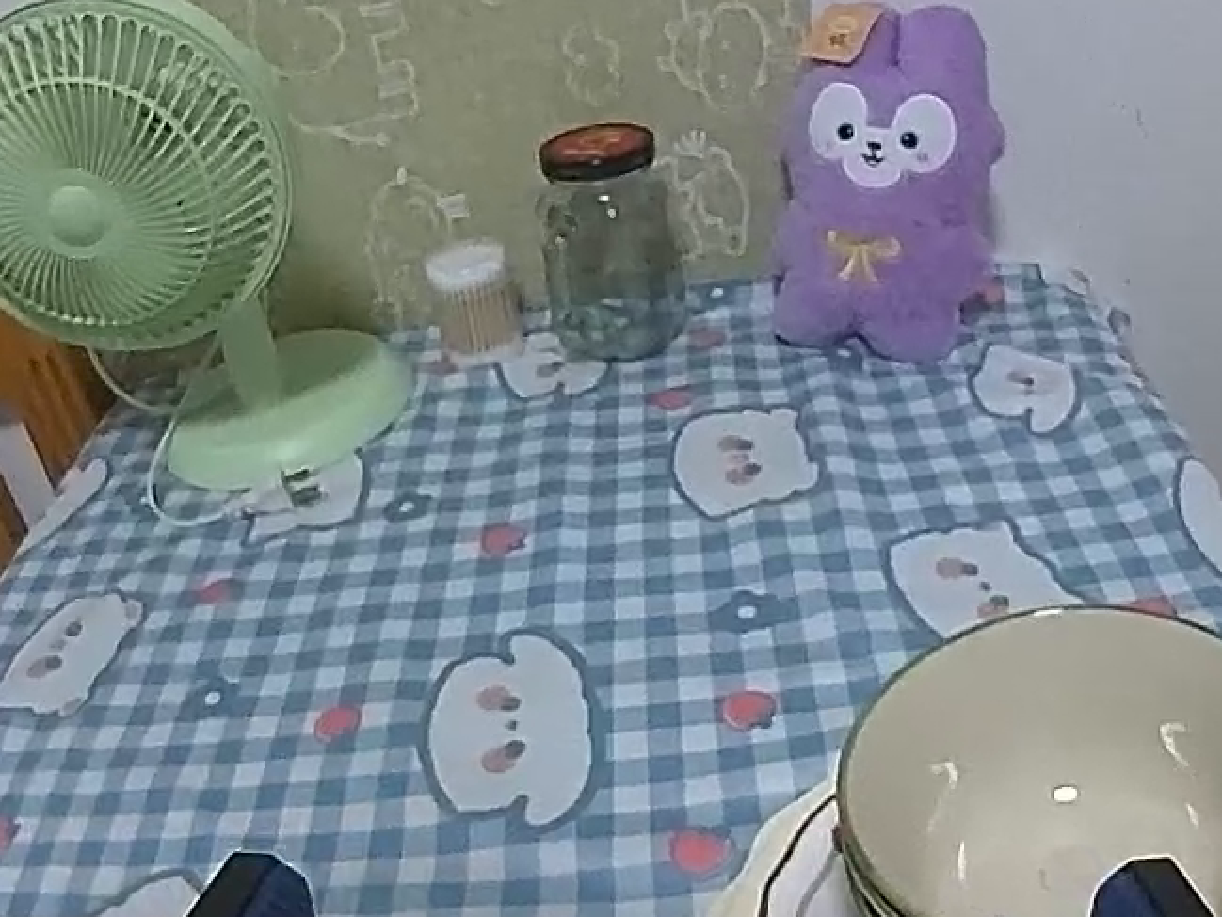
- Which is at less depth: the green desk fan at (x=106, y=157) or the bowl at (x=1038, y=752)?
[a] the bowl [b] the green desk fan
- [a]
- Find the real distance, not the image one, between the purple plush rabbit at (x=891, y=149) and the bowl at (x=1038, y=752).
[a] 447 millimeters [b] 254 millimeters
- [a]
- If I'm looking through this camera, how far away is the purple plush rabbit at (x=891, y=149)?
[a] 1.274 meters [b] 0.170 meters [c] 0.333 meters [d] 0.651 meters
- [d]
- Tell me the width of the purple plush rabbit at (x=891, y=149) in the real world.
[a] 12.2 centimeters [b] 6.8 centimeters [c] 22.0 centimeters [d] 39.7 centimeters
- [a]
